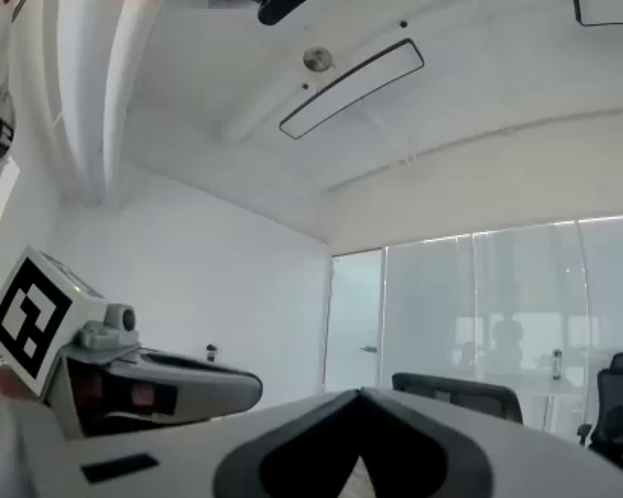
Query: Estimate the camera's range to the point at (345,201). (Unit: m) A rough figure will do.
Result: 3.8 m
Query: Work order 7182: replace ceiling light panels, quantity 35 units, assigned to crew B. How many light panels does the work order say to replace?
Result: The work order calls for 35 units to be replaced.
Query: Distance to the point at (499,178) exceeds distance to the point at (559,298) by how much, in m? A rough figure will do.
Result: 0.7 m
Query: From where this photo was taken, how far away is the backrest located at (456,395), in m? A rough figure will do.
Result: 0.3 m
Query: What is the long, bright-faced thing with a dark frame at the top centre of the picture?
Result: A ceiling light
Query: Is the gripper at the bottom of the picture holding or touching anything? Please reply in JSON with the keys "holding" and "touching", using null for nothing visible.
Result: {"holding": null, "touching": null}
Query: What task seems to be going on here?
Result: No clear task is visible
